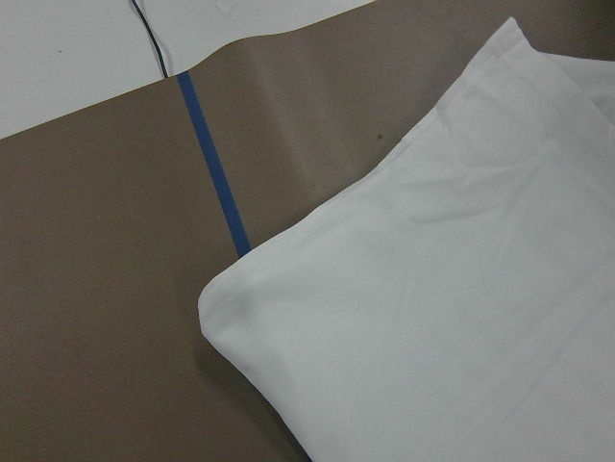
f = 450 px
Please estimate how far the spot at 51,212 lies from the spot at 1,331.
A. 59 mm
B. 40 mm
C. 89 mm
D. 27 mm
C
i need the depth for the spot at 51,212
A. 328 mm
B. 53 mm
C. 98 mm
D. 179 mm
A
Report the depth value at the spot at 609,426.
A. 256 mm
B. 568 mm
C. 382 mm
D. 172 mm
A
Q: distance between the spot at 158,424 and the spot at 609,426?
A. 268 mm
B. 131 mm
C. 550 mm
A
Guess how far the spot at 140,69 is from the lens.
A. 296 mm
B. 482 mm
B
